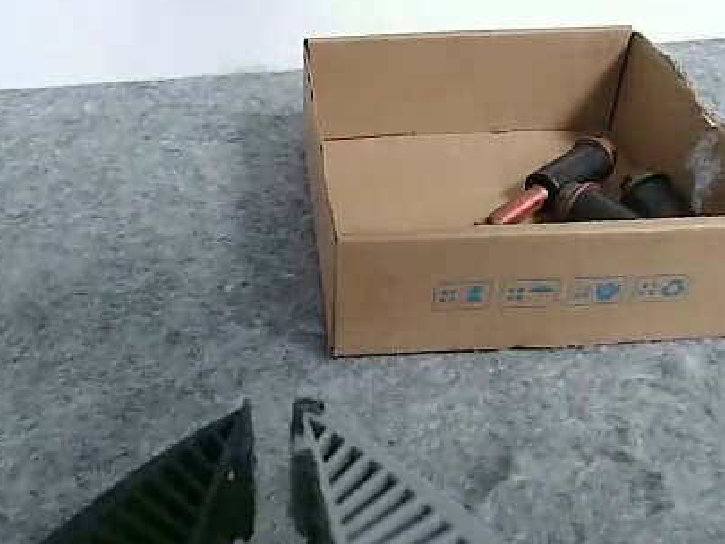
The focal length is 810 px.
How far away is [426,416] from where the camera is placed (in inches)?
10.31

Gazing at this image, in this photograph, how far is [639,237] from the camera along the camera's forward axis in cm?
25.8

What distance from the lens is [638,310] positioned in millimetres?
280

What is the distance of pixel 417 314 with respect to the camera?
269mm

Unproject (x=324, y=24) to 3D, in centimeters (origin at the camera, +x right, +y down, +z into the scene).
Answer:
(-2.1, -13.5, 44.6)

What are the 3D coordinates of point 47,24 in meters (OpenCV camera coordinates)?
(-0.165, -0.130, 0.419)

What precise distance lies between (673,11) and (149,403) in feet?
1.244

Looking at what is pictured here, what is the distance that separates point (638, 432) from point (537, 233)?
2.79 inches

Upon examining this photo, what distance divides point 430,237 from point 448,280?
19 mm

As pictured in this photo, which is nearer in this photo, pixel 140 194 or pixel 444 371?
pixel 444 371

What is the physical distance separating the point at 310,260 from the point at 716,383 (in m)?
0.152

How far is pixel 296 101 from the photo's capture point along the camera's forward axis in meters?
0.427

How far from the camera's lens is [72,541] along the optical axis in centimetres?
9.1

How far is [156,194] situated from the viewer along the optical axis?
35.7 cm

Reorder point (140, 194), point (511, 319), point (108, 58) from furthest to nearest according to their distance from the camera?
point (108, 58) > point (140, 194) > point (511, 319)

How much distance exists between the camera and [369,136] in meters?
0.391

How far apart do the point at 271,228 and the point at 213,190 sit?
0.039 m

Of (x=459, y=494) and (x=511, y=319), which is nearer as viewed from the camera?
(x=459, y=494)

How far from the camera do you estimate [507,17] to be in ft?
1.518

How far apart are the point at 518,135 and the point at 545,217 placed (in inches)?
2.65

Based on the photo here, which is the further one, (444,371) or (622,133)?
(622,133)

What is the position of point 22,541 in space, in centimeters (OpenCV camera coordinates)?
(-9.6, 7.6, 22.1)

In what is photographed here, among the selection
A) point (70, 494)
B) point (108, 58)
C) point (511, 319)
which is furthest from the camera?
point (108, 58)
